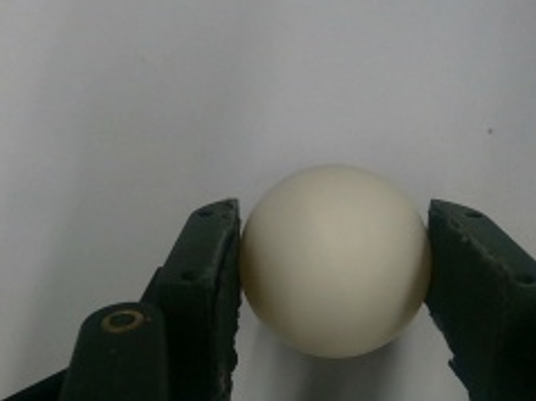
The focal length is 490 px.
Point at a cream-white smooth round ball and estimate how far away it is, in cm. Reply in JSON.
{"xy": [335, 247], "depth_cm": 7.8}
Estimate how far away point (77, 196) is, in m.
0.140
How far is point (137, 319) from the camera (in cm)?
6.7
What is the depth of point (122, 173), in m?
0.141
